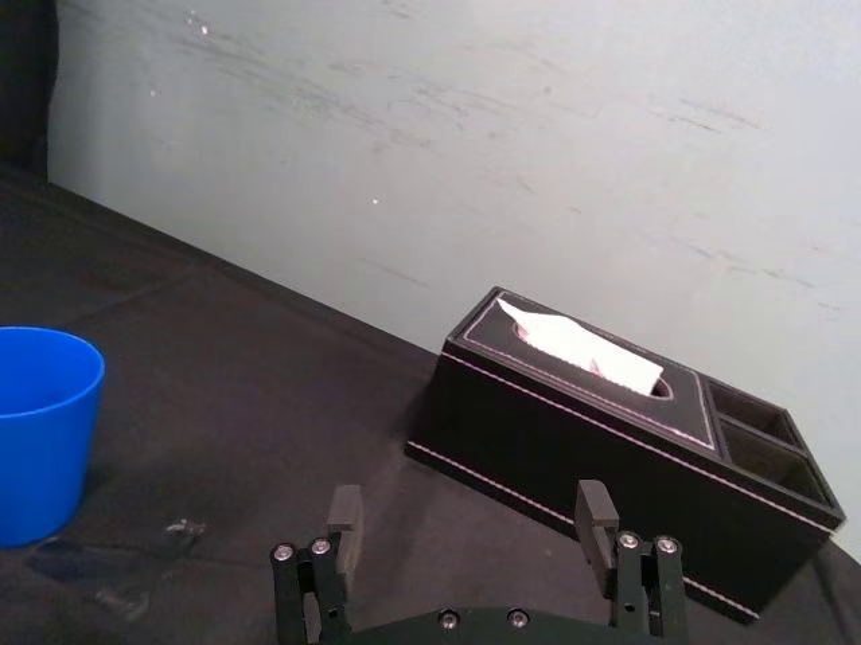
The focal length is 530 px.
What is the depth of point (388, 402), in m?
0.415
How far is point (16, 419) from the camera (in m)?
0.194
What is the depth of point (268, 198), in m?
0.812
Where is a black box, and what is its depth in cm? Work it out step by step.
Location: (704, 464)
Endpoints: (442, 355), (820, 545)
Size in the image = sqrt((820 - 442)**2 + (545 - 355)**2) = 423 px
Real size ~ 23.7 cm
Distance from the camera = focal length * real size / size in the image = 530 * 23.7 / 423 = 29.7 cm
